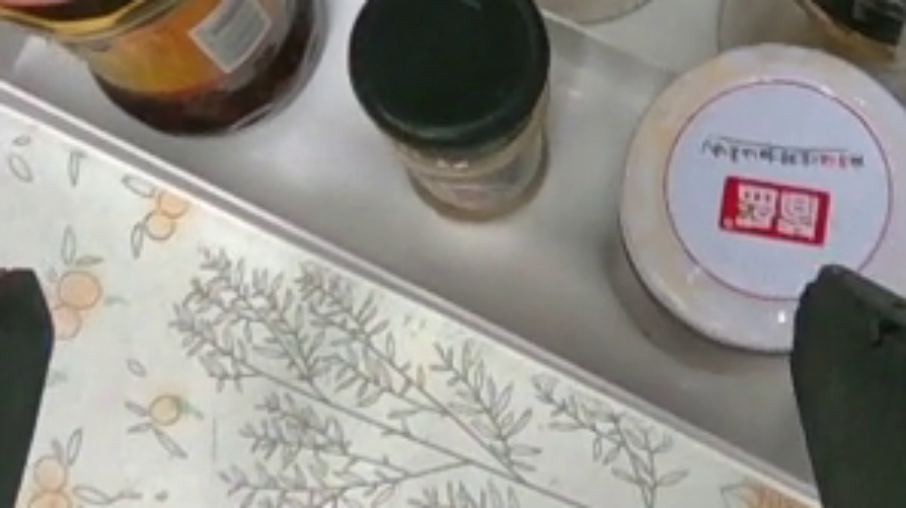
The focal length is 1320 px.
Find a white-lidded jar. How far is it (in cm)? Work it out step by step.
Position in the image: (779, 184)
Edges: (778, 47), (778, 351)
Apparent size = 351 - 47 = 304 px
Actual size: about 6.1 cm
Depth = focal length * actual size / apparent size = 1320 * 6.1 / 304 = 26.5 cm
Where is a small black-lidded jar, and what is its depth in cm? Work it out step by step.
Position in the image: (448, 62)
Edges: (354, 86), (545, 86)
Apparent size = 545 - 354 = 191 px
Actual size: about 3.8 cm
Depth = focal length * actual size / apparent size = 1320 * 3.8 / 191 = 26.3 cm
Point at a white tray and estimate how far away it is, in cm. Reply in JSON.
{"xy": [305, 174], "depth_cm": 37.3}
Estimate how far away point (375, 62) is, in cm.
26.7
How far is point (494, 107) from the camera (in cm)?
26.2
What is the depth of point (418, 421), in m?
0.36
